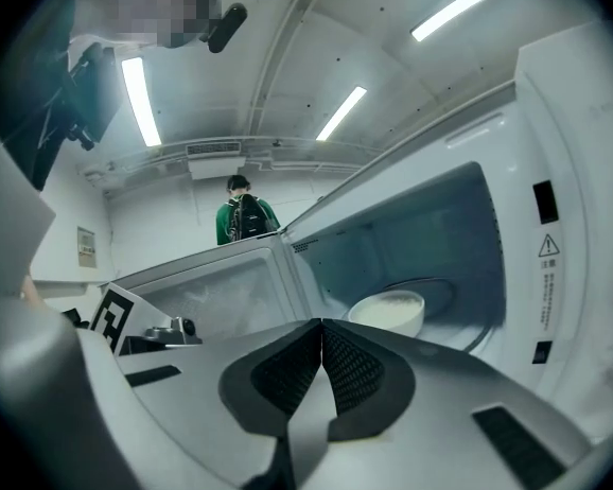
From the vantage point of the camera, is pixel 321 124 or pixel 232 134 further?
pixel 321 124

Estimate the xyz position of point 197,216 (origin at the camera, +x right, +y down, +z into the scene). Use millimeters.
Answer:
(-1967, -495, 2582)

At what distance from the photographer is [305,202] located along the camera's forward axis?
3625 millimetres

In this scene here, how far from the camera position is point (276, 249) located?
284 mm

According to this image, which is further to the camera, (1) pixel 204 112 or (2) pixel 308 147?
(2) pixel 308 147

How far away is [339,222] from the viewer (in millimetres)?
174

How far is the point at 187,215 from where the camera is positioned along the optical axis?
2.492 meters

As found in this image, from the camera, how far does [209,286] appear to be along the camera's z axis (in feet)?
0.780

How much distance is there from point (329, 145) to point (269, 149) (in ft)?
5.237

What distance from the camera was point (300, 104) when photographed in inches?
93.42

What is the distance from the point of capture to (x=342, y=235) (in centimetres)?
35.9

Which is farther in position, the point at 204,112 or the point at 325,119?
the point at 325,119

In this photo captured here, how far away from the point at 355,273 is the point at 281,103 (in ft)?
10.586

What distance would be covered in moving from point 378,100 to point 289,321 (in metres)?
4.164

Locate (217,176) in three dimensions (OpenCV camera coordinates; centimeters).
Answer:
(-172.9, -130.5, 275.2)

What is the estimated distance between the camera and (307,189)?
12.138 ft

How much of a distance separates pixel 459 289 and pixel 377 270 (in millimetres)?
215
